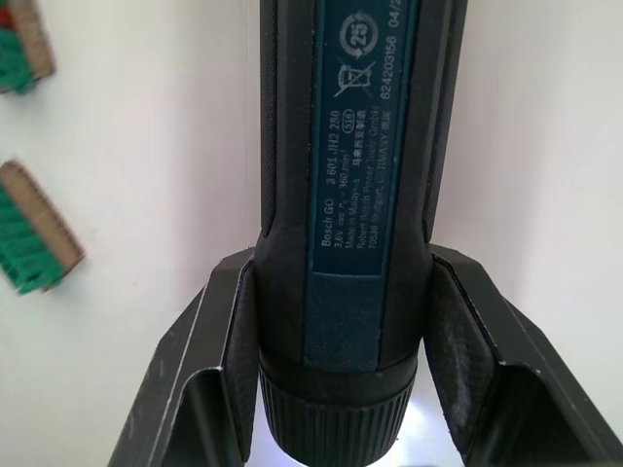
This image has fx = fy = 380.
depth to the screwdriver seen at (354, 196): 0.066 m
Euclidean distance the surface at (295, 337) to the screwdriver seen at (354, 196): 0.032 m
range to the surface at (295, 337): 0.078 m
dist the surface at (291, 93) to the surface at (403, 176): 0.024 m
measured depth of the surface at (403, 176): 0.066 m
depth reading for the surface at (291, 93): 0.064 m
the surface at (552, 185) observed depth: 0.104 m
